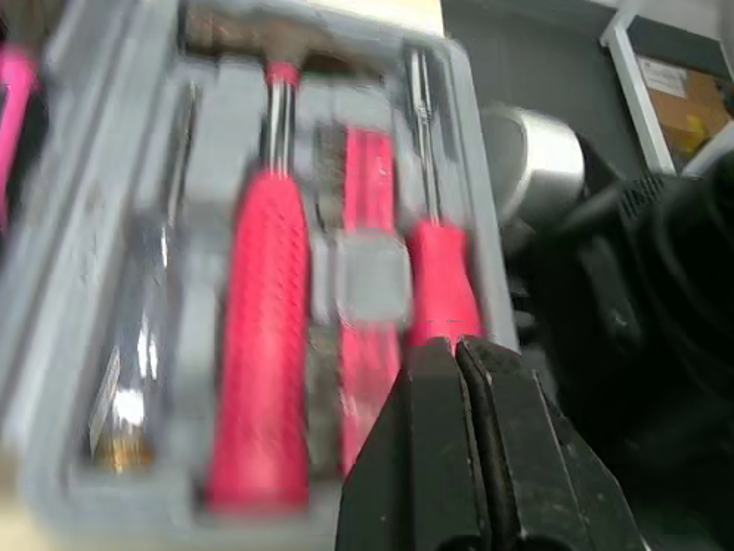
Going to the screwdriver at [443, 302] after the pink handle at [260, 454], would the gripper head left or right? Right.
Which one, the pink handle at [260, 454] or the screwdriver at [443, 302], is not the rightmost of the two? The pink handle.
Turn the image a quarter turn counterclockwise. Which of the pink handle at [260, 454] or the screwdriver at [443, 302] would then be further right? The pink handle.
